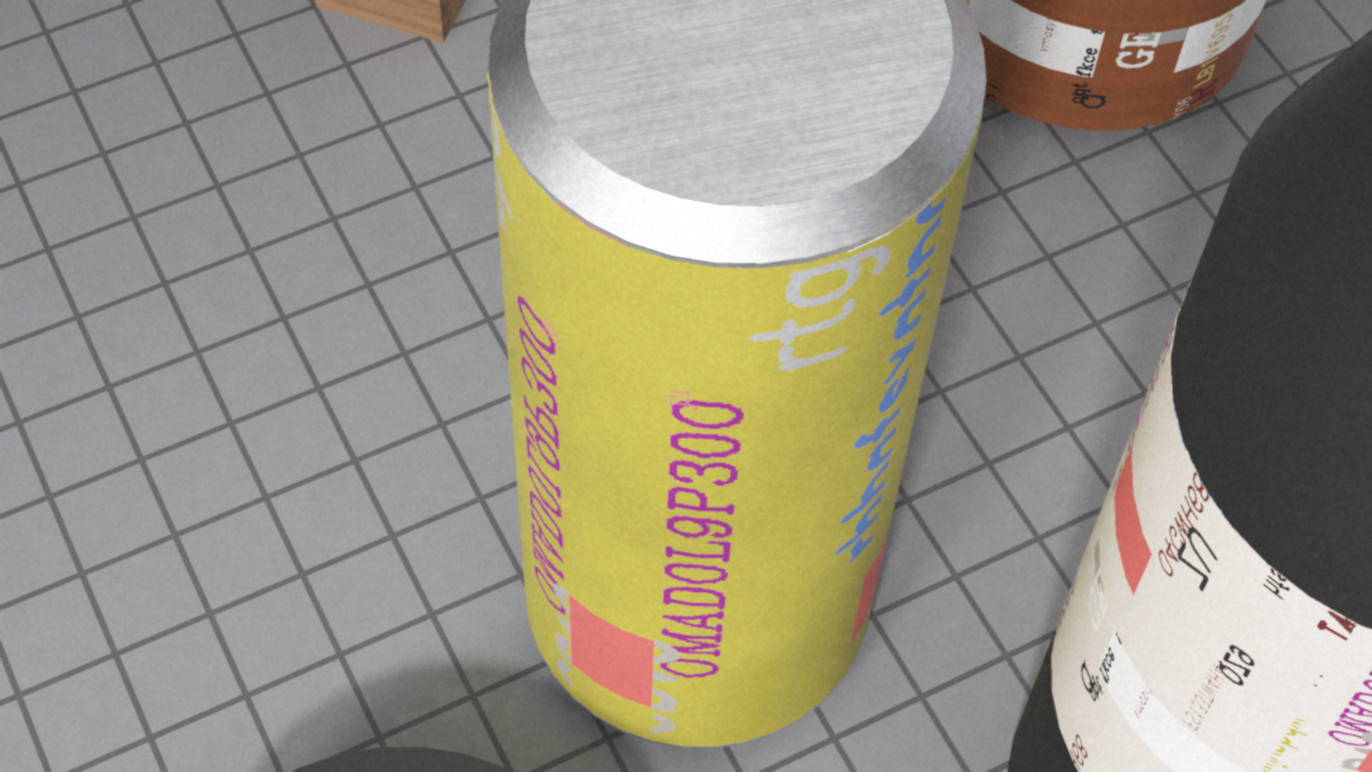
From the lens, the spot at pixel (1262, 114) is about 40 cm away.
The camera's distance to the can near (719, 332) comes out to 24 cm.
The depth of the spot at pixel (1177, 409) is 23 cm.
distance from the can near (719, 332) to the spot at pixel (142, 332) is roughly 17 cm
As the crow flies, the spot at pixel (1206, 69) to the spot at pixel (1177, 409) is 17 cm.
